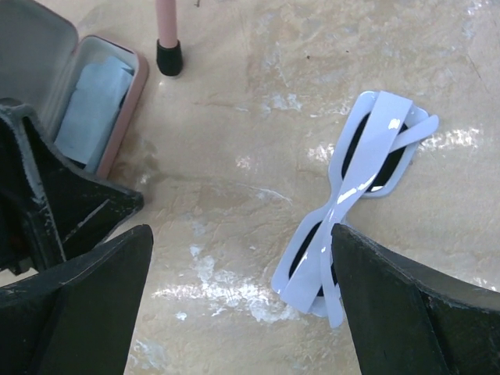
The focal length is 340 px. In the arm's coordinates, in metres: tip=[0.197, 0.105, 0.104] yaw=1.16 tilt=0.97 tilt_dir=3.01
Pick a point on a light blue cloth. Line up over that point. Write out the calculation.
Light blue cloth: at (105, 78)
Where the gripper would land: (289, 243)
Gap right in the picture ≈ -0.151 m
Gap up in the picture ≈ 0.136 m
Picture right, in the arm's axes = (cos(yaw), sin(yaw)) = (cos(1.16), sin(1.16)) = (0.399, 0.917)
Picture up, in the arm's axes = (-sin(yaw), cos(yaw)) = (-0.917, 0.399)
Move = gap right × picture right + gap up × picture up = -0.151 × (0.399, 0.917) + 0.136 × (-0.917, 0.399) = (-0.185, -0.084) m
Target = tip + move = (0.197, 0.105) + (-0.185, -0.084) = (0.012, 0.021) m
Length of the move = √((-0.185)² + (-0.084)²) = 0.203 m
Lined up before moving (within 0.02 m)? 0.203 ≥ 0.02, so no
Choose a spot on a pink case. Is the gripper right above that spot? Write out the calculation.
Pink case: at (25, 56)
Where the gripper would land: (289, 243)
Gap right in the picture ≈ -0.197 m
Gap up in the picture ≈ 0.146 m
Picture right, in the arm's axes = (cos(yaw), sin(yaw)) = (cos(1.16), sin(1.16)) = (0.399, 0.917)
Picture up, in the arm's axes = (-sin(yaw), cos(yaw)) = (-0.917, 0.399)
Move = gap right × picture right + gap up × picture up = -0.197 × (0.399, 0.917) + 0.146 × (-0.917, 0.399) = (-0.212, -0.122) m
Target = tip + move = (0.197, 0.105) + (-0.212, -0.122) = (-0.015, -0.017) m
Length of the move = √((-0.212)² + (-0.122)²) = 0.245 m
Lined up (within 0.02 m)? 0.245 ≥ 0.02, so no
